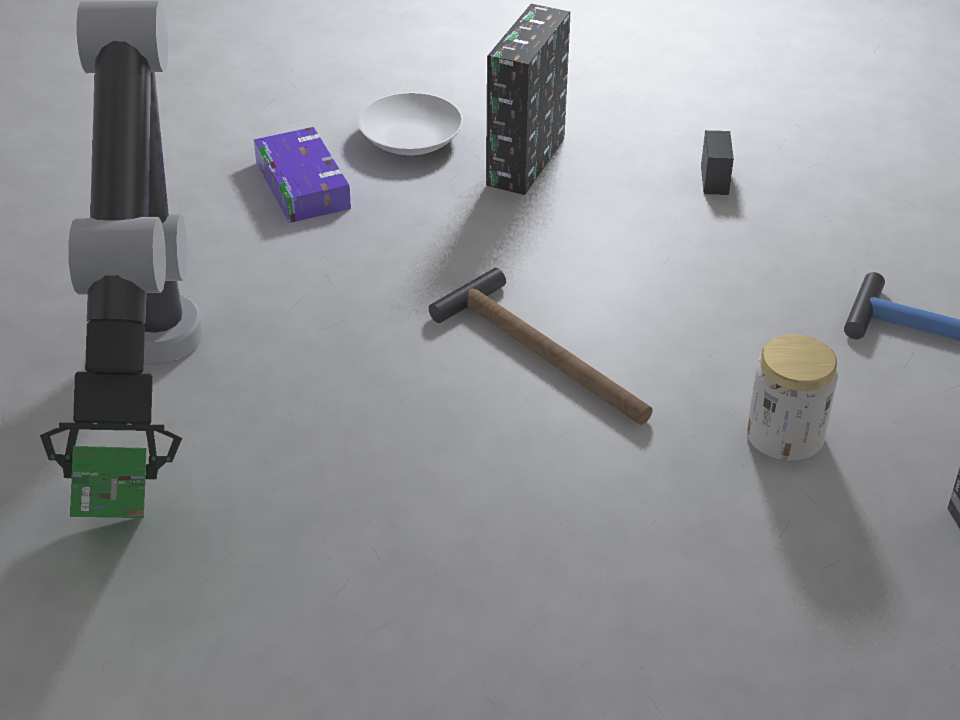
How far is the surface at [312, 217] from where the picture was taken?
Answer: ~2.10 m
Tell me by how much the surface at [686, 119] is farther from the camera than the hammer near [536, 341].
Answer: ~0.42 m
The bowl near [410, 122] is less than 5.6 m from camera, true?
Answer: yep
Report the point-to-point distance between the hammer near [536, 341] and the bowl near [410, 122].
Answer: ~0.55 m
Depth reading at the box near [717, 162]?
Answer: ~2.11 m
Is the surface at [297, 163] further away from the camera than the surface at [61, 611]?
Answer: yep
